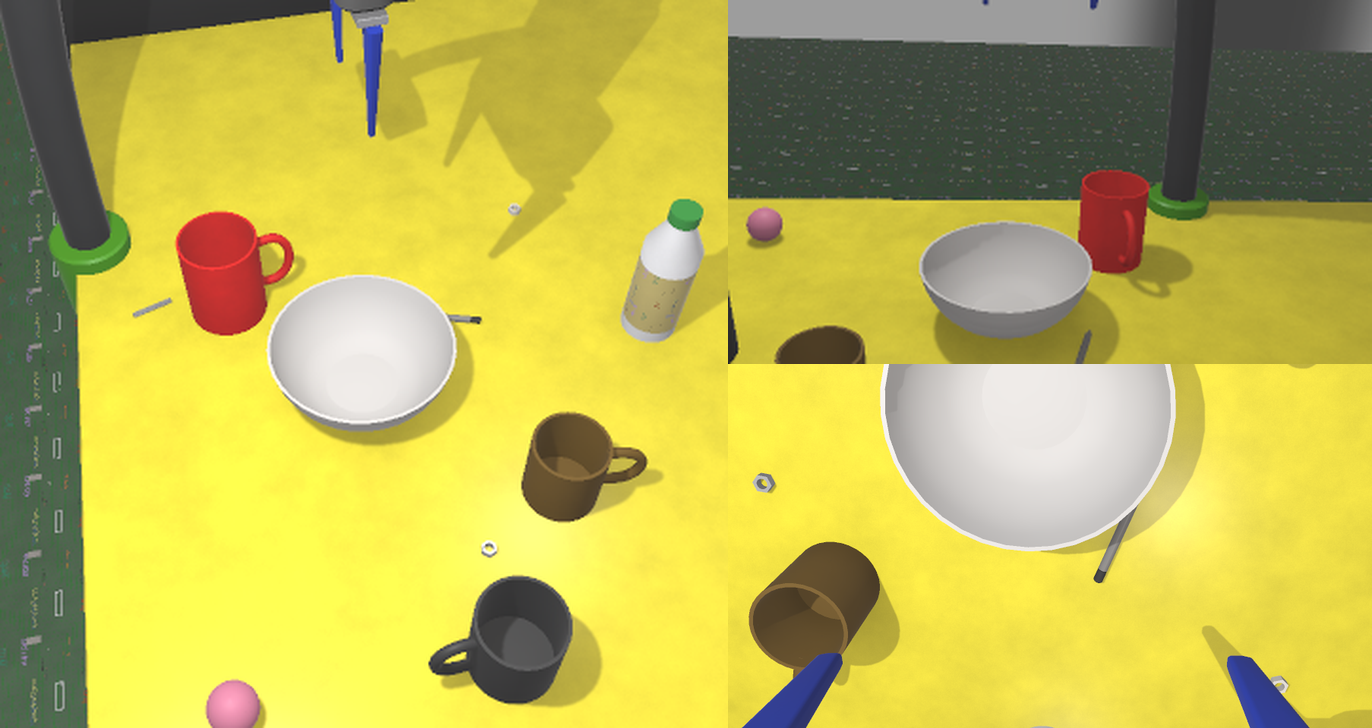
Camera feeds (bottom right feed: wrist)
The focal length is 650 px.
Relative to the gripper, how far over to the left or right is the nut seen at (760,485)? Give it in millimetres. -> It comes to 229mm to the left.
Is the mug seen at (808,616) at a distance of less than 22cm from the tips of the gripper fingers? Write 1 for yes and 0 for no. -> 0
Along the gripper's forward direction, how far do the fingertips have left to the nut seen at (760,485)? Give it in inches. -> Looks like 13.2in.
